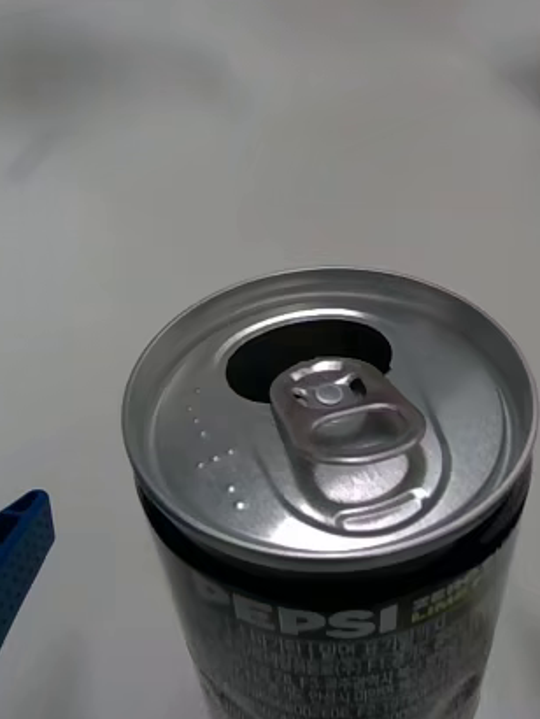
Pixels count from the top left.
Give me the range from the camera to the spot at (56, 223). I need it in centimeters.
32.8 centimeters.
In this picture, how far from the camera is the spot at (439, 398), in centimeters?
8.5 centimeters.
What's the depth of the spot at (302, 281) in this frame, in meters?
0.104 meters.
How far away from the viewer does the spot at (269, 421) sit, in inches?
3.4 inches.
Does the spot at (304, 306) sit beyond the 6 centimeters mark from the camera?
Yes.
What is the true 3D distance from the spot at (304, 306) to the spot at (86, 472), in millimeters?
129 millimeters.
